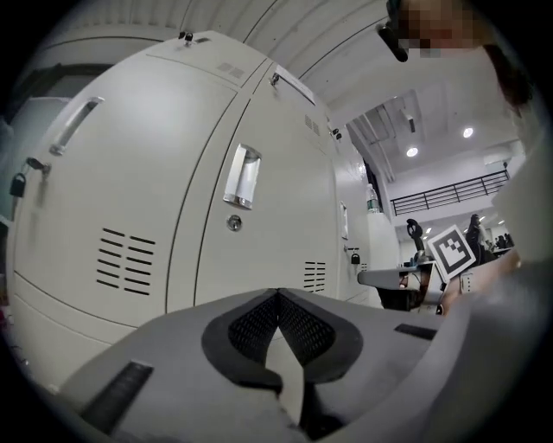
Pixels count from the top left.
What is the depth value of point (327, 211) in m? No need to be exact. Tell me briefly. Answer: Roughly 0.31 m from the viewpoint.
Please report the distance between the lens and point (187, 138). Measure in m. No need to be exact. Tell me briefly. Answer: Estimated at 0.14 m.
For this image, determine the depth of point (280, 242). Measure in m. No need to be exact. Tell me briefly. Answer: Maybe 0.20 m.
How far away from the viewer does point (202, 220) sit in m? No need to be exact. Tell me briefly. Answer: Maybe 0.14 m.
